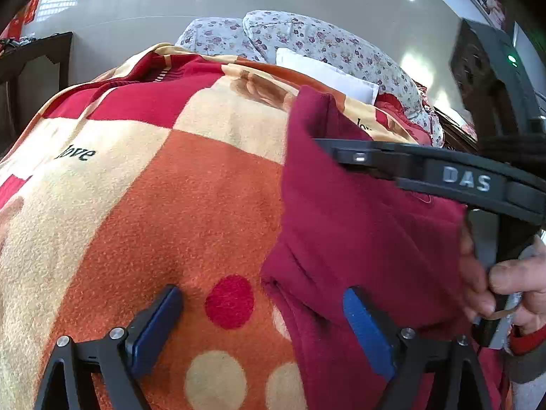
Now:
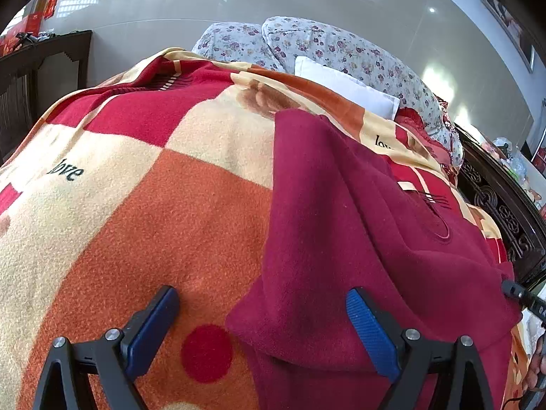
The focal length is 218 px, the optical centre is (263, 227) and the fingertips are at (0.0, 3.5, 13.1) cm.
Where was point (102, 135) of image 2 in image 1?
[108, 122]
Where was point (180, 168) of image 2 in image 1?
[190, 145]
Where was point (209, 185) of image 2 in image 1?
[218, 158]
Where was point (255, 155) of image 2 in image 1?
[256, 132]
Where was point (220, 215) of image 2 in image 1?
[230, 182]
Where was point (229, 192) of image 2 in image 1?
[236, 163]
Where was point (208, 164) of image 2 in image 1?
[215, 141]
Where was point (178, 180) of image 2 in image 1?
[189, 154]
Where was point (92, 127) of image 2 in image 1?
[95, 116]
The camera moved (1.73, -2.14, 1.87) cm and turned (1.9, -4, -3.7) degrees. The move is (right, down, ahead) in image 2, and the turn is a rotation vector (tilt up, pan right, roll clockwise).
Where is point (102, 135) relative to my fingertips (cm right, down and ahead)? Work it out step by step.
In image 1: (108, 122)
Lens distortion: too large to triangulate
Depth: about 14.9 cm
Right of the camera: about -15.1 cm
Down from the camera: about -8.5 cm
From the fingertips = (right, down, depth) - fingertips = (-15.1, -8.5, 14.9) - (0.0, 3.5, 13.1) = (-15.1, -12.0, 1.8) cm
Would closing now pinch that exact spot? no
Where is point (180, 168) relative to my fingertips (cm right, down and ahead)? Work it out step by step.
In image 1: (190, 145)
Lens distortion: small
With the camera's turn undone = (190, 145) rotated by (-1.9, 4, 3.7) degrees = (212, 151)
Disparity in x = 212 - 180 = 32 px
Pixels from centre = 212 - 263 = -51 px
Depth = (focal length * move right - pixels from centre * move ahead) / disparity = (218 * 1.73 - (-51) * 1.87) / 32 = (377.14 - (-95.37)) / 32 = 472.51 / 32 = 14.8 cm
Right of the camera: about -6.1 cm
Down from the camera: about -4.3 cm
From the fingertips = (right, down, depth) - fingertips = (-6.1, -4.3, 14.8) - (0.0, 3.5, 13.1) = (-6.1, -7.8, 1.7) cm
Would closing now pinch that exact spot? no
